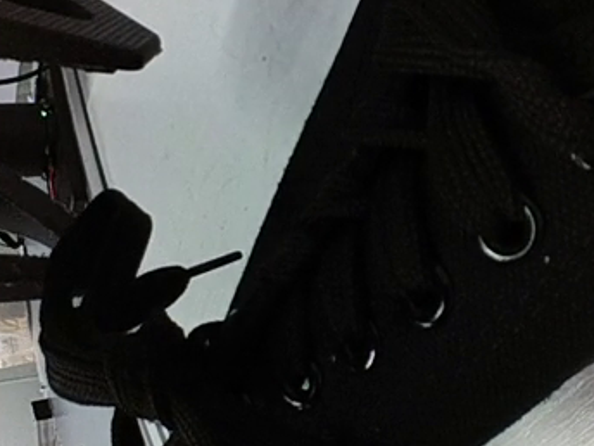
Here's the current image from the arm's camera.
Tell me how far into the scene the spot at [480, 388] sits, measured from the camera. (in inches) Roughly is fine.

Roughly 3 in.

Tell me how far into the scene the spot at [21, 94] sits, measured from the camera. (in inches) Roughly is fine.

Roughly 23 in.

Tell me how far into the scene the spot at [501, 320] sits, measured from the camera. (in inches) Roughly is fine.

Roughly 3 in.

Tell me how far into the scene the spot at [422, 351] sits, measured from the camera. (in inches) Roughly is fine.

Roughly 3 in.

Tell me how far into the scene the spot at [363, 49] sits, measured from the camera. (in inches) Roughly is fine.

Roughly 4 in.

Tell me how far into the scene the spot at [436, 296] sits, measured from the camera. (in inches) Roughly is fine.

Roughly 3 in.

